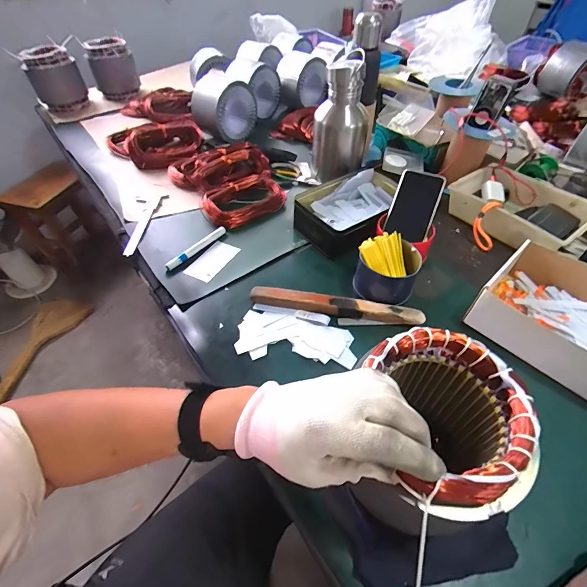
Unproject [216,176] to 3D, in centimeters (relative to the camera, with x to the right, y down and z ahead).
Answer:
(-19.4, -29.3, 81.8)

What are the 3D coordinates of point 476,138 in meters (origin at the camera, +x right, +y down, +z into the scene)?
(0.401, -0.340, 0.719)

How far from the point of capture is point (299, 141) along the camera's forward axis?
1.026 m

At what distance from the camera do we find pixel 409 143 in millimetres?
849

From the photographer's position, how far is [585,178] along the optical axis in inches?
29.10

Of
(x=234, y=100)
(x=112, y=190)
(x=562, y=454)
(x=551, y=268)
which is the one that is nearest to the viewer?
(x=562, y=454)

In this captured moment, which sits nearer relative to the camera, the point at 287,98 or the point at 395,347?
the point at 395,347

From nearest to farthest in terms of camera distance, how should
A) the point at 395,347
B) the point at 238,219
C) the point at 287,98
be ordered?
the point at 395,347
the point at 238,219
the point at 287,98

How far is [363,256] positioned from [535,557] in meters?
0.411

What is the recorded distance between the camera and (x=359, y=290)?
1.860 ft

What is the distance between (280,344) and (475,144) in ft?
2.070

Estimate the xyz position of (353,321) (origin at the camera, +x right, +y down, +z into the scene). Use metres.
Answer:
(0.098, 0.046, 0.529)

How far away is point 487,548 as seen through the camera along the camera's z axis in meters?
0.329

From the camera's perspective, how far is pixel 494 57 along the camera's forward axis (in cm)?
129.4

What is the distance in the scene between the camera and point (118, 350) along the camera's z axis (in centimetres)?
148.5

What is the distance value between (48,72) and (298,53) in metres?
0.870

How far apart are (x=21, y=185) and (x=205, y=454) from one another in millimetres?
1709

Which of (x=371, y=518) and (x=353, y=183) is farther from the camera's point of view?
(x=353, y=183)

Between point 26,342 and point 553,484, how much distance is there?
1.820m

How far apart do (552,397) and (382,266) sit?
11.55 inches

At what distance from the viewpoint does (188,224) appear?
71.1 centimetres

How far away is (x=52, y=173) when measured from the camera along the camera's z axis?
1.498 m
